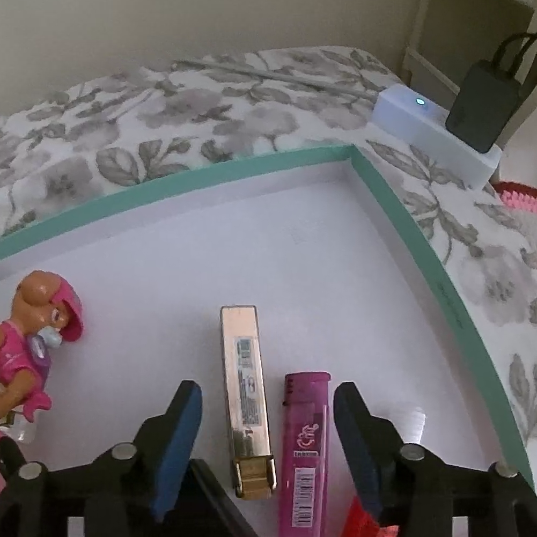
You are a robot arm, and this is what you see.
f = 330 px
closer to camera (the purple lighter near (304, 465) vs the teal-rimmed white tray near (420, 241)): purple lighter
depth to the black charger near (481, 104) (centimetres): 16.9
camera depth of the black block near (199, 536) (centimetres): 9.5
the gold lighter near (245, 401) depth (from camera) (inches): 5.0
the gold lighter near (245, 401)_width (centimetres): 1.5
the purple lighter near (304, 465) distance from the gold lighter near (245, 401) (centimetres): 3.7
